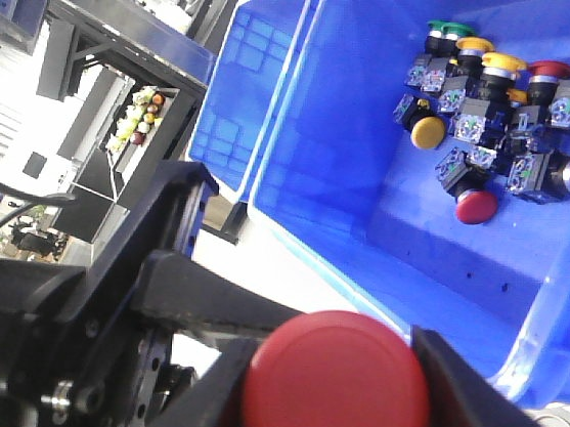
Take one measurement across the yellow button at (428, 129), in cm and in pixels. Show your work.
Physical span ≈ 3.5 cm
Edges: (428, 117), (428, 148)
Span in pixels = 148 − 117 = 31 px
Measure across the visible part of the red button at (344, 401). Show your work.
Physical span ≈ 3.4 cm
Edges: (243, 401), (428, 401)
Span in pixels = 428 − 243 = 185 px
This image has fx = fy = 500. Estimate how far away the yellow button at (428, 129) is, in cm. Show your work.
Distance from the camera = focal length × physical span / span in pixels = 500 × 3.5 / 31 = 56.5 cm
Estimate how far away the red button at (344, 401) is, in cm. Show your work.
Distance from the camera = focal length × physical span / span in pixels = 500 × 3.4 / 185 = 9.2 cm
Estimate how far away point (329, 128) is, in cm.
59.5
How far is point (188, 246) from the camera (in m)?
0.186
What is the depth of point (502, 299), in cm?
43.6
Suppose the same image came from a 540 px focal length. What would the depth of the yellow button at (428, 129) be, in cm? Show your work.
Distance from the camera = focal length × physical span / span in pixels = 540 × 3.5 / 31 = 61.0 cm
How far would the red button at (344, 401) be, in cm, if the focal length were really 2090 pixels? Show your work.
Distance from the camera = focal length × physical span / span in pixels = 2090 × 3.4 / 185 = 38.4 cm
